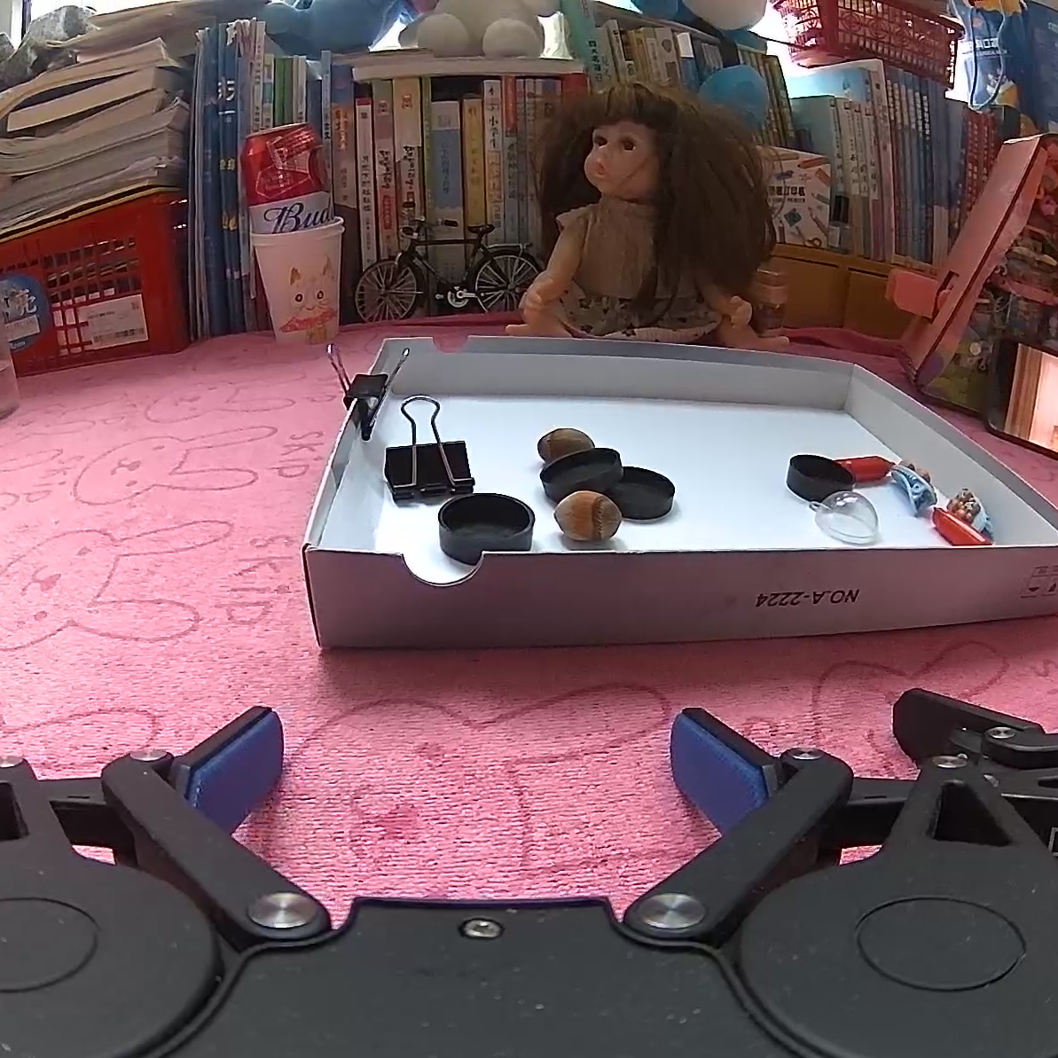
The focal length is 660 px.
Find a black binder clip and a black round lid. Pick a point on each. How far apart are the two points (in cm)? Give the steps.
Black binder clip: pixel (419, 470), depth ≈ 26.6 cm
Black round lid: pixel (596, 470), depth ≈ 26.8 cm
Gap across the image ≈ 7.2 cm
Depth gap = 26.8 − 26.6 = 0.2 cm
Straight-line distance = √(gap across the image² + depth gap²) = √(7.2² + 0.2²) = 7.2 cm
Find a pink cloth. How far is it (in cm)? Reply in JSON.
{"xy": [88, 574], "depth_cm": 22.6}
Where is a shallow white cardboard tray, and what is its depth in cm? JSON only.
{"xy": [739, 562], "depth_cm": 17.8}
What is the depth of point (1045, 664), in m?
0.179
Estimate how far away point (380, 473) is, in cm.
27.6
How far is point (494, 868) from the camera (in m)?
0.133
